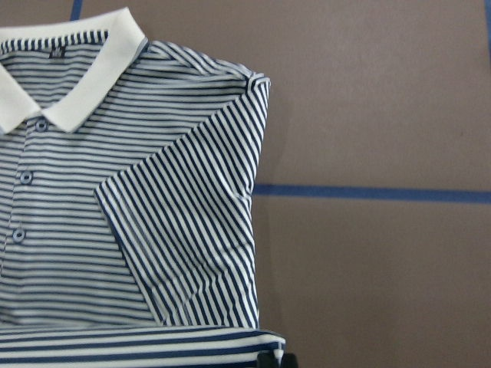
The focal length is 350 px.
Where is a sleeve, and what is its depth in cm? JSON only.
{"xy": [176, 208], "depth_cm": 28.8}
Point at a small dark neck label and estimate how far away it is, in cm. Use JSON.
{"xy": [57, 53], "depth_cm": 34.0}
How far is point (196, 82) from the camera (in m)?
0.315
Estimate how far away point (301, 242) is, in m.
0.290
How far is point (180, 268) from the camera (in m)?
0.277
